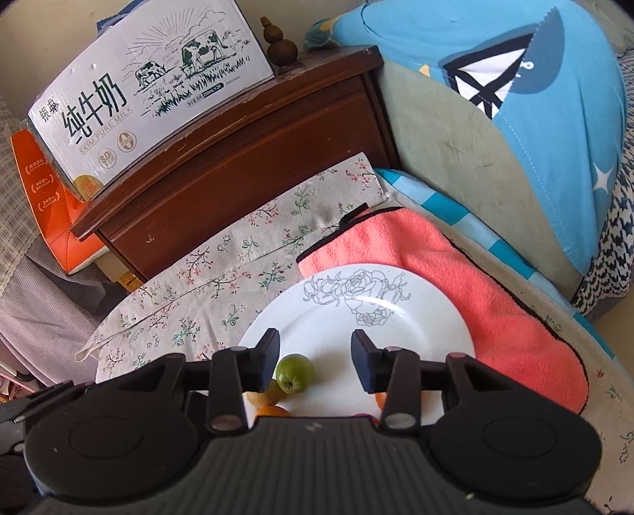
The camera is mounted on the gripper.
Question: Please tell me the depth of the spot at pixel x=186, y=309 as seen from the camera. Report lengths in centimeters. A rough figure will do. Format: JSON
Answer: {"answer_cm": 37}

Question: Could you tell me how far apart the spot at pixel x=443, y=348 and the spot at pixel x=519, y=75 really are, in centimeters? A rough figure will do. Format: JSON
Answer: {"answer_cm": 20}

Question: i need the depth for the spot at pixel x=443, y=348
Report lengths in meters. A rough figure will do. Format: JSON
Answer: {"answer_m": 0.19}

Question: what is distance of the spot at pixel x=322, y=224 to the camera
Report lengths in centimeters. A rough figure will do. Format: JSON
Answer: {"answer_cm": 38}

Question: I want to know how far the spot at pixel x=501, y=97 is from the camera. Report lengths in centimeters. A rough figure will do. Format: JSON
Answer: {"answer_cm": 16}

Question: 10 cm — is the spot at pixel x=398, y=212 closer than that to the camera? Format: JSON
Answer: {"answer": false}

